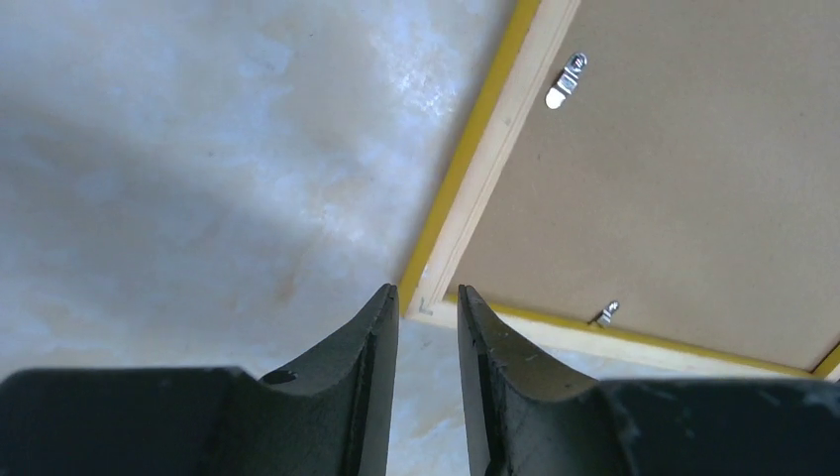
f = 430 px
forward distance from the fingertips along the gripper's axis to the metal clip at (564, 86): 80mm
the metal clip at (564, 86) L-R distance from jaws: right by 57mm
